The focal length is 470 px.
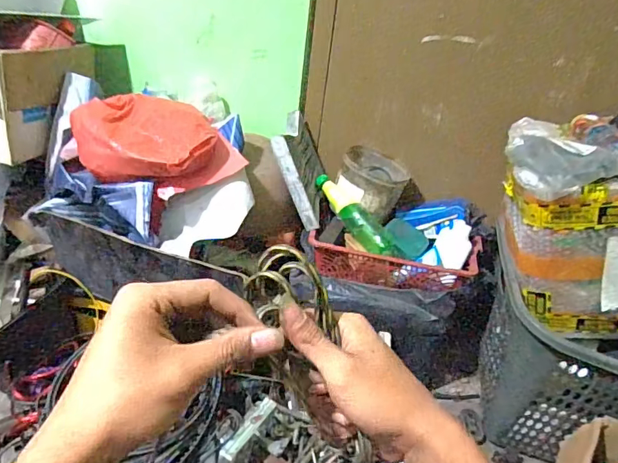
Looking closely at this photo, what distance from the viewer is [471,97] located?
0.963 metres

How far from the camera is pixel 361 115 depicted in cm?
103.2

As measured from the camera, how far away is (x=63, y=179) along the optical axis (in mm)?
802

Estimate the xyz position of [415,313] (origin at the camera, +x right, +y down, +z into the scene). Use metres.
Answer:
(0.205, 0.157, 0.905)

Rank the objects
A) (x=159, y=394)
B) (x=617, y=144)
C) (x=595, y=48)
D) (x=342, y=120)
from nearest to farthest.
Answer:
(x=159, y=394) → (x=617, y=144) → (x=595, y=48) → (x=342, y=120)

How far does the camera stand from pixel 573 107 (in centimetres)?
87.4

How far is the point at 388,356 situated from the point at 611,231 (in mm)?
570

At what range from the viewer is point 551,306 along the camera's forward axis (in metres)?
0.824

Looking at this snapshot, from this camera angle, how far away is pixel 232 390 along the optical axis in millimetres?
802

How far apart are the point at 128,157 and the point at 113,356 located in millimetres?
536

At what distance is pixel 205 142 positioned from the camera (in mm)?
783

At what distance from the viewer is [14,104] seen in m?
0.772

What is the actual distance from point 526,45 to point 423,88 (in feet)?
0.672

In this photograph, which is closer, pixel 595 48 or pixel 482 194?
pixel 595 48

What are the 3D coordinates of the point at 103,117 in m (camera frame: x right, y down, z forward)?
(-0.343, -0.191, 0.784)

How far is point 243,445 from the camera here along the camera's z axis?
0.777 m

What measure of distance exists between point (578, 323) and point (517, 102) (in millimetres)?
433

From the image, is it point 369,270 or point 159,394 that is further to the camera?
point 369,270

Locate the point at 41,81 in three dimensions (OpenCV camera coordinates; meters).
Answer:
(-0.463, -0.260, 0.812)

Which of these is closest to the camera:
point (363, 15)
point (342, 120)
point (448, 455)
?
point (448, 455)

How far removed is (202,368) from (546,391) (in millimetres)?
730

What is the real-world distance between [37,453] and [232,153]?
2.115ft

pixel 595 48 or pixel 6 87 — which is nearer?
pixel 6 87
